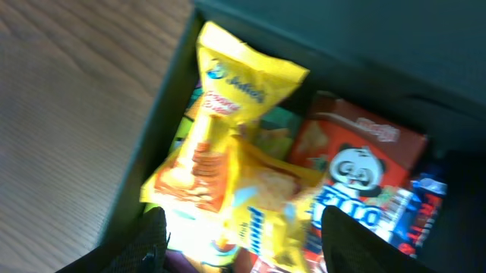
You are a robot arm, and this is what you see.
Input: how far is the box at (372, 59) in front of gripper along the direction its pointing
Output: Roughly 50 mm.
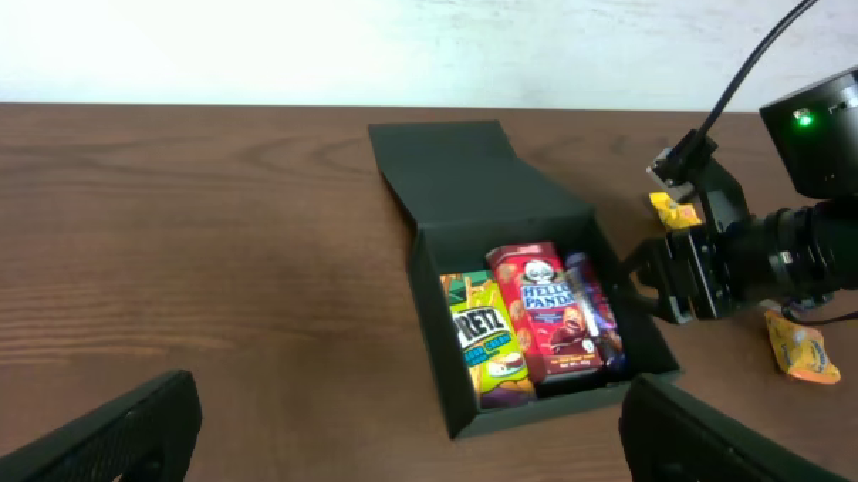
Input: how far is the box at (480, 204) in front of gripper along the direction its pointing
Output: Roughly 388 mm.
